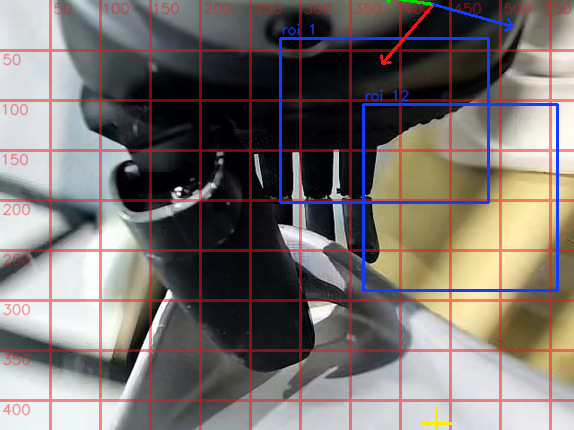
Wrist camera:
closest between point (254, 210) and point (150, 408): Point (254, 210).
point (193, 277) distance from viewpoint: 6 cm.
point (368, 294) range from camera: 8 cm.
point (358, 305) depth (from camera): 9 cm.
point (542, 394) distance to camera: 7 cm.
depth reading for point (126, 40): 4 cm.
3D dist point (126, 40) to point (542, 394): 12 cm.
